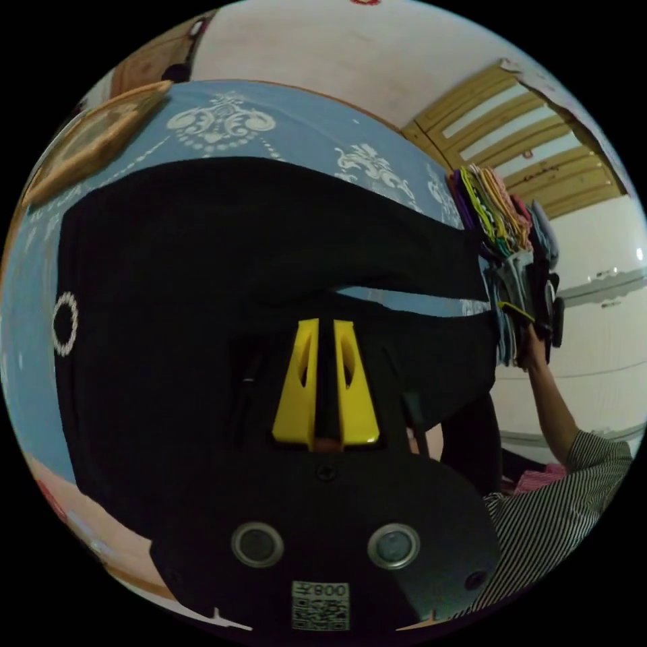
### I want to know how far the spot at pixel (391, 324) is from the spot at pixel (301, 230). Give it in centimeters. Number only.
19.7

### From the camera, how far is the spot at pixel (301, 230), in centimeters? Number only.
24.2

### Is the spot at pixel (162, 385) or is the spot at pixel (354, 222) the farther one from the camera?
spot at pixel (354, 222)

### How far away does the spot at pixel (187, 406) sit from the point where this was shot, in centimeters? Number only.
15.6

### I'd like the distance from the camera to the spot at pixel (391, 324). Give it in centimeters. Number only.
29.4

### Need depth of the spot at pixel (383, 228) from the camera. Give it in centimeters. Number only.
33.4

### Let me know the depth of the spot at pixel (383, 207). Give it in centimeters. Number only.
34.3

